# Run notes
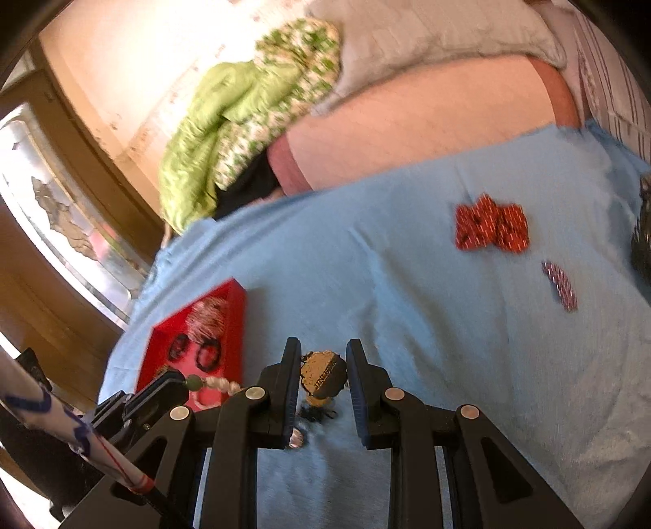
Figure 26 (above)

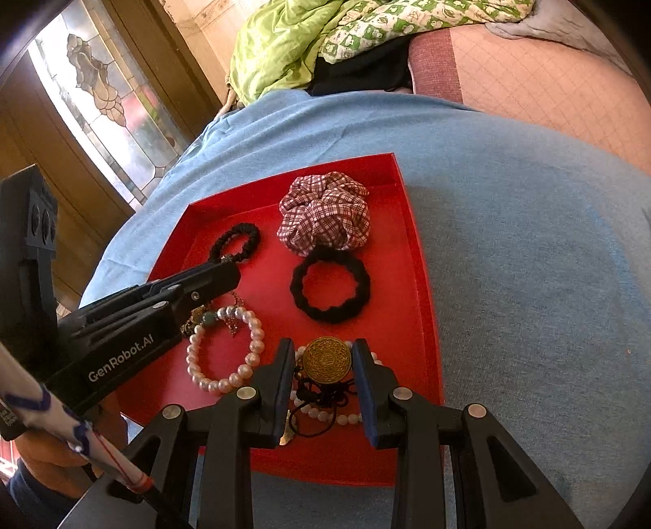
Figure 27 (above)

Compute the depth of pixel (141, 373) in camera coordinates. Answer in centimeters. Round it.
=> Approximately 18 cm
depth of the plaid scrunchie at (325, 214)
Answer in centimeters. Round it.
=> Approximately 16 cm
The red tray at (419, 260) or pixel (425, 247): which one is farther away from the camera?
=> Pixel (425, 247)
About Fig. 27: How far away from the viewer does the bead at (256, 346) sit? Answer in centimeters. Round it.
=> Approximately 16 cm
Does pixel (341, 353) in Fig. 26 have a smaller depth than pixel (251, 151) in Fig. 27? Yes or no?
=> Yes
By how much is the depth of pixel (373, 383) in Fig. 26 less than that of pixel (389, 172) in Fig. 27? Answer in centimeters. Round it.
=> 13 cm
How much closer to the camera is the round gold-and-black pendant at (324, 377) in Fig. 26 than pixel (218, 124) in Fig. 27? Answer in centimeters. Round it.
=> 41 cm
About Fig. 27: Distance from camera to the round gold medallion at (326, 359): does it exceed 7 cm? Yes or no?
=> Yes
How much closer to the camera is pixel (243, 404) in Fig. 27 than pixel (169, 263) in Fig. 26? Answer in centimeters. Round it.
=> 65 cm
